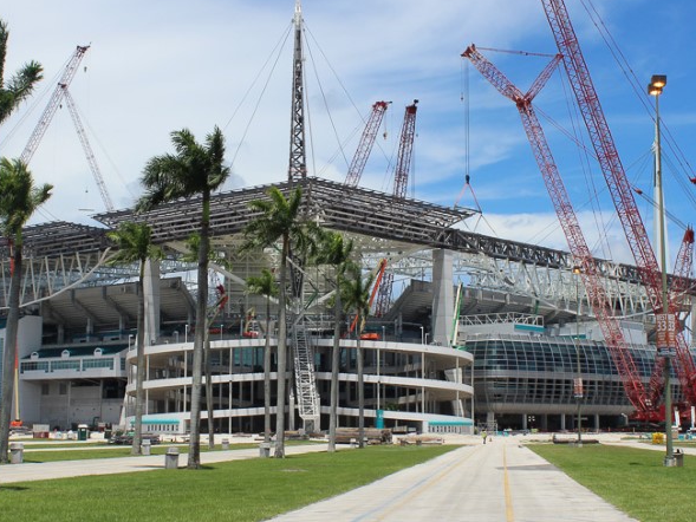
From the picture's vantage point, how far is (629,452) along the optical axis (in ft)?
222

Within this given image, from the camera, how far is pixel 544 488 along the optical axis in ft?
108

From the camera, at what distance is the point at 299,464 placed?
160 ft

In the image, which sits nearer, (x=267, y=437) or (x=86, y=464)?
(x=86, y=464)

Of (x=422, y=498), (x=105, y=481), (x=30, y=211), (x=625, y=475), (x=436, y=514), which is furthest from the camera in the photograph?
(x=30, y=211)

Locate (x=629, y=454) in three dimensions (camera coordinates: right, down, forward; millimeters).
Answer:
(17958, 12371, 65264)

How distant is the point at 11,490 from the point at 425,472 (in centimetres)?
1959

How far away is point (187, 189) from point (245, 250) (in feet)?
69.5

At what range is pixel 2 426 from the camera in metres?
48.9

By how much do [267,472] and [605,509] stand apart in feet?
60.4

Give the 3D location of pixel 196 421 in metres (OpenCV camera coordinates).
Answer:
(-6.86, 7.25, 45.08)

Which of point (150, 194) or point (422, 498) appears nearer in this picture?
point (422, 498)

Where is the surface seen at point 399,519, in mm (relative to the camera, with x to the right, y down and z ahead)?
(1122, 5629, 21954)

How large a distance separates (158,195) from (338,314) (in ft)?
83.0

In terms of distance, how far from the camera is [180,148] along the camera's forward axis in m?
46.9

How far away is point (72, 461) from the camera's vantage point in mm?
49605

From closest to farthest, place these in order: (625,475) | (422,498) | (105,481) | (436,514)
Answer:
(436,514), (422,498), (105,481), (625,475)

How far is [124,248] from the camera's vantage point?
216 feet

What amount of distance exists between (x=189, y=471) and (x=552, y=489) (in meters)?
15.2

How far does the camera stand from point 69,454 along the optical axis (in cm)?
5793

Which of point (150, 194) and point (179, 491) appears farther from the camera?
point (150, 194)

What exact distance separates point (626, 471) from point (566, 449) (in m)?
34.1

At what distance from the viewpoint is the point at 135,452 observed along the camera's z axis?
187 ft
